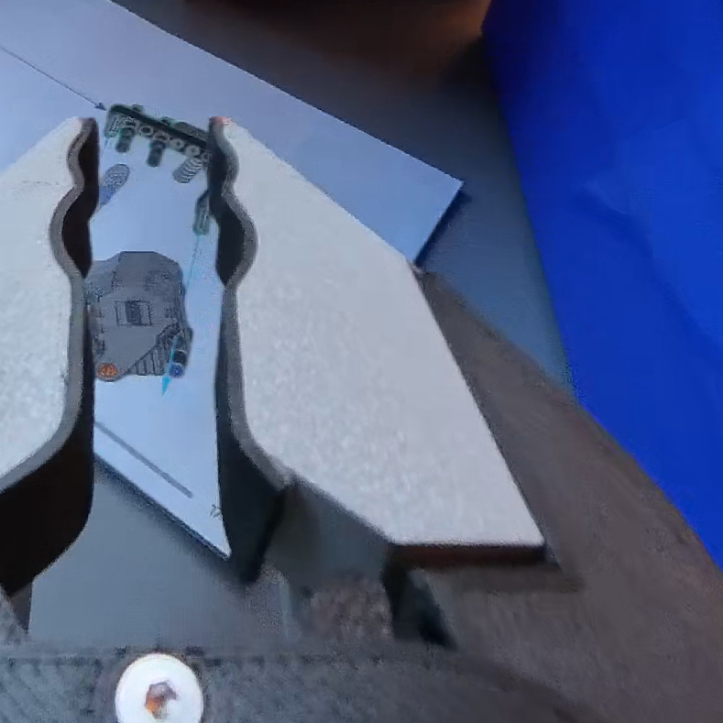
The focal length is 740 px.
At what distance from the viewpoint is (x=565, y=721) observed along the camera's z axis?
61 mm

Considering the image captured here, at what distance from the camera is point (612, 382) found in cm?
19.0

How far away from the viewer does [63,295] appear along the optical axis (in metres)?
0.085

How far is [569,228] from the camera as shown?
0.205m

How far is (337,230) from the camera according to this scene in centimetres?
10.5

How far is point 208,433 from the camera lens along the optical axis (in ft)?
0.603

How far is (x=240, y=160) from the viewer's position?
4.48 inches
